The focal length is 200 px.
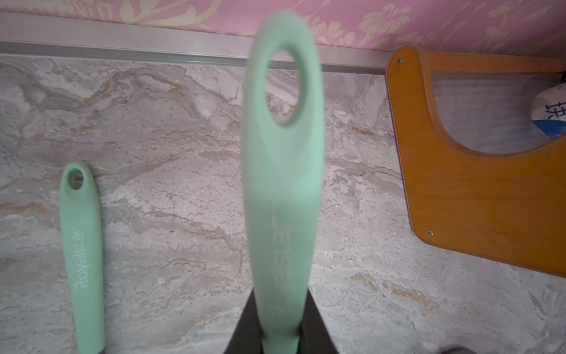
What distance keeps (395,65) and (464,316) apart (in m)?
0.284

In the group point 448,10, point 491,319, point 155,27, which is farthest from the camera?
point 491,319

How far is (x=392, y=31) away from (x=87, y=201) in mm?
307

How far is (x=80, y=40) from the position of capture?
0.143 metres

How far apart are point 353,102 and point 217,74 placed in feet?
0.451

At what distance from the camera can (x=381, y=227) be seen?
215 millimetres

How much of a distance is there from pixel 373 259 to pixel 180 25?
0.897 feet

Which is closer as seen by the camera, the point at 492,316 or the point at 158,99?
the point at 158,99

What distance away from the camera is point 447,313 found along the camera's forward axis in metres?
0.238

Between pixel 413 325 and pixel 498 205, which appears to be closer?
pixel 498 205

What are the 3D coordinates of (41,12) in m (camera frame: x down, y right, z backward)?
(-0.111, -0.174, -0.142)

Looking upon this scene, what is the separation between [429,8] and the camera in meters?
0.193

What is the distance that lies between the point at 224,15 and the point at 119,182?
151mm

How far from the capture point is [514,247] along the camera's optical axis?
0.493 feet

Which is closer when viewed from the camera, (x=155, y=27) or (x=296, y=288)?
(x=296, y=288)

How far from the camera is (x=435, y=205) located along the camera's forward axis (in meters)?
0.199

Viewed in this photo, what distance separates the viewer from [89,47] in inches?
5.68

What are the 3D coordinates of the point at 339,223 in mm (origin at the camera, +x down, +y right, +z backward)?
(43, 55, -200)

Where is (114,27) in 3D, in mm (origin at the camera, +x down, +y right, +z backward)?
(-107, -129, -151)

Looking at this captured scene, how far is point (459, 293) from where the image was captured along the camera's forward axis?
246mm

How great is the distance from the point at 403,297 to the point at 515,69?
322mm

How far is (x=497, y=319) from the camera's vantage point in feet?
0.872

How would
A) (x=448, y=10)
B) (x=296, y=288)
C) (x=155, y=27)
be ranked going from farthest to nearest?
(x=448, y=10)
(x=155, y=27)
(x=296, y=288)
